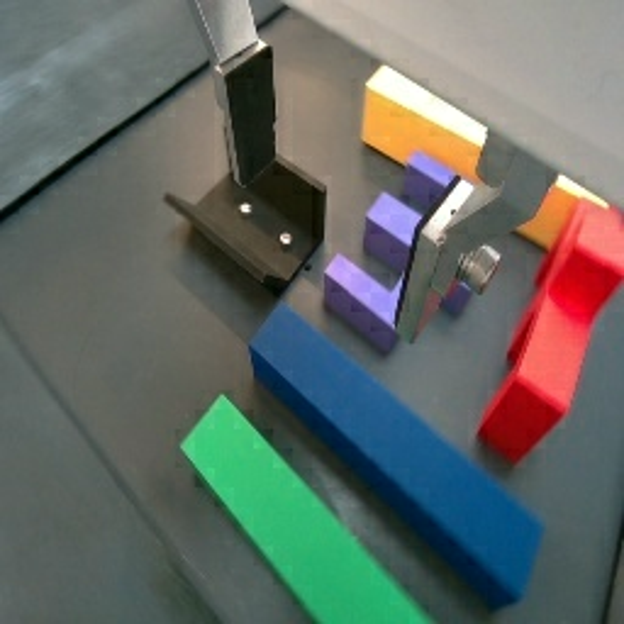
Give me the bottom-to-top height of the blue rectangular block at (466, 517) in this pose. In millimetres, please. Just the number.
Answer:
38
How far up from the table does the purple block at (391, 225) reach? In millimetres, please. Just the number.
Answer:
30
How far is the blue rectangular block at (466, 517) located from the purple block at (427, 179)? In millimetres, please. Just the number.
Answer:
239
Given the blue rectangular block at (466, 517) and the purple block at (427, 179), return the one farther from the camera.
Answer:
purple block
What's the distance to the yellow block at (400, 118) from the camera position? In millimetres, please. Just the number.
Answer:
384
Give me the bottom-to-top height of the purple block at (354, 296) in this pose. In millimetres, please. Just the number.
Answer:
30
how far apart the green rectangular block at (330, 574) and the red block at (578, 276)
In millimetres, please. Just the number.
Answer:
205
